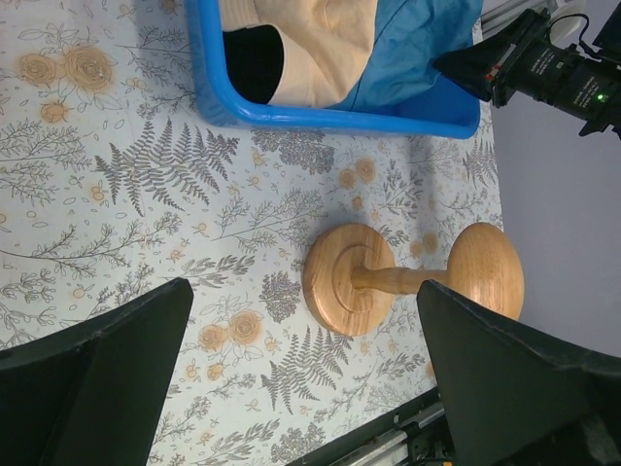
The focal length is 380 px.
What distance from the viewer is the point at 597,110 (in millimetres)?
399

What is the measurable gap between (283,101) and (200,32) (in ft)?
0.317

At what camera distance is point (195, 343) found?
40.9cm

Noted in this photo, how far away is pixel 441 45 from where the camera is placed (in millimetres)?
490

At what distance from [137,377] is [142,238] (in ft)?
1.014

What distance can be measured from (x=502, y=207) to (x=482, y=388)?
83.3cm

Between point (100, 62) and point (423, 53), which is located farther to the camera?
point (423, 53)

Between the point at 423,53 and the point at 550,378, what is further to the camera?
the point at 423,53

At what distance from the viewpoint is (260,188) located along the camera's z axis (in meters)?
0.467

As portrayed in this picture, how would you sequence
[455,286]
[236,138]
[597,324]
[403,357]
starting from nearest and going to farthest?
[455,286] < [236,138] < [403,357] < [597,324]

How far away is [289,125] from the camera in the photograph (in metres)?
0.351

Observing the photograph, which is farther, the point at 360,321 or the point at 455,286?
the point at 360,321

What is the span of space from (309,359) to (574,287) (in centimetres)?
58.4

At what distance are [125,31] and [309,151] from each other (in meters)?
0.246

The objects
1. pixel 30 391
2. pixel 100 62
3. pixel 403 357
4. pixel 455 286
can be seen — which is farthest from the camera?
pixel 403 357

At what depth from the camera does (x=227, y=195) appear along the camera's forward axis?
0.441 meters

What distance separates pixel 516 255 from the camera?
367 mm

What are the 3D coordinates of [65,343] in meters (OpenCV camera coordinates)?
(-0.055, 0.025, 0.083)

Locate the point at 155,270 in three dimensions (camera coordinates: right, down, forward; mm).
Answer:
(-161, 39, 390)

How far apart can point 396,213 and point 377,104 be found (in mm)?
181

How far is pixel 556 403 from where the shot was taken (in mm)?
67

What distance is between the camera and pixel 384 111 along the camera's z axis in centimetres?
59.1

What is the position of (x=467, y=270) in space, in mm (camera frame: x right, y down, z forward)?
(137, 33, 327)
